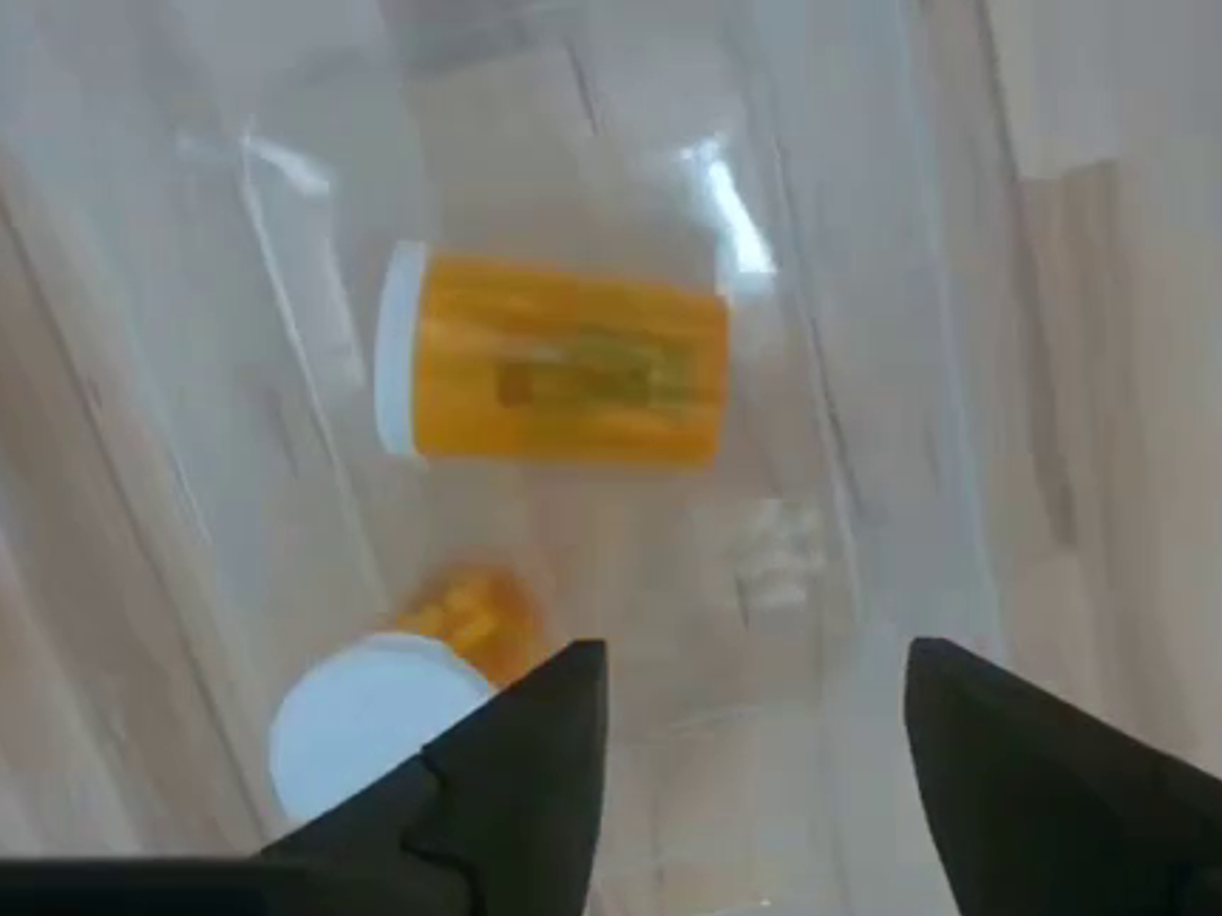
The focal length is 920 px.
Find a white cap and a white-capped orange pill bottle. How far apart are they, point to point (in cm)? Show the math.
White cap: at (375, 704), depth ≈ 16.6 cm
White-capped orange pill bottle: at (540, 364), depth ≈ 18.2 cm
Difference across the image ≈ 6.9 cm
Depth difference = 18.2 − 16.6 = 1.6 cm
Distance = √(difference across the image² + depth difference²) = √(6.9² + 1.6²) = 7.1 cm
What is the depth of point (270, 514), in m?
0.229
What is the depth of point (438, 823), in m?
0.062
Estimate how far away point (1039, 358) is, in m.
0.222
